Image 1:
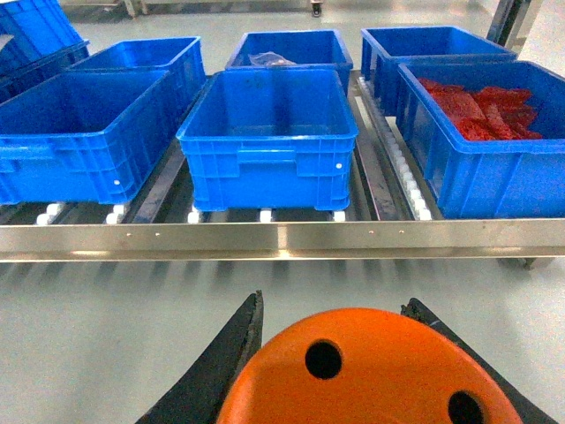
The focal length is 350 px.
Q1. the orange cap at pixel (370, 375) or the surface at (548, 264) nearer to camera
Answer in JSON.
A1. {"result": "orange cap at pixel (370, 375)"}

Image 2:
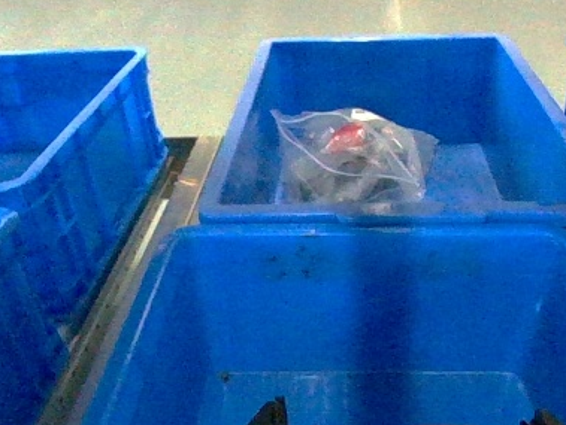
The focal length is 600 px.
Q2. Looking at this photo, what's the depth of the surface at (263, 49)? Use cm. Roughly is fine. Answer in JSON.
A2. {"result_cm": 86}

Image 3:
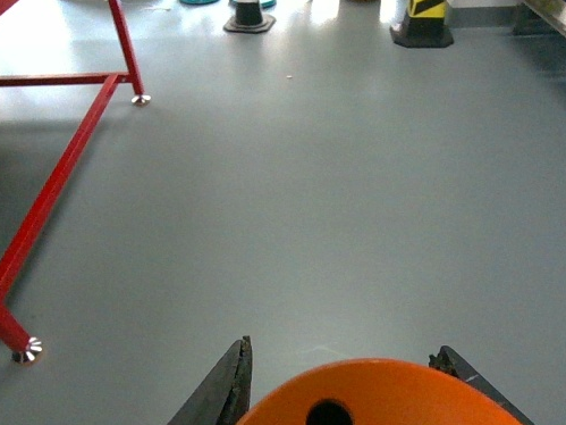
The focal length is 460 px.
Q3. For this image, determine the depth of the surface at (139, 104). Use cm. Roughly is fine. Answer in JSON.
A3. {"result_cm": 218}

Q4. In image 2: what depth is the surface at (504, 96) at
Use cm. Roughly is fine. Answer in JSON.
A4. {"result_cm": 79}

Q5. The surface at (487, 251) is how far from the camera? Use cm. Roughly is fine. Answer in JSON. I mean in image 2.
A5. {"result_cm": 46}

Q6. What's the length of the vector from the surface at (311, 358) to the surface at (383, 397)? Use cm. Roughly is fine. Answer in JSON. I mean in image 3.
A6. {"result_cm": 115}

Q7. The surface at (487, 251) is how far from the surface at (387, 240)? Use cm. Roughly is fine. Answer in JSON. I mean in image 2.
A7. {"result_cm": 8}

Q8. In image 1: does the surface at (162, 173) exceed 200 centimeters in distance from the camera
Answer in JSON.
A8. {"result": false}

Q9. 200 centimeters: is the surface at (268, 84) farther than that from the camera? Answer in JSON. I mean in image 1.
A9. {"result": false}

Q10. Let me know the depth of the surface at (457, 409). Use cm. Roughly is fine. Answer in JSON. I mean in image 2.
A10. {"result_cm": 50}

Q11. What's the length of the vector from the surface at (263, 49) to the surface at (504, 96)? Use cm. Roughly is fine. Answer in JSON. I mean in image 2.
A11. {"result_cm": 33}

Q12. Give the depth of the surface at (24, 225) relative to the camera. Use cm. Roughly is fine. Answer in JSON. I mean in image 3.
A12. {"result_cm": 138}

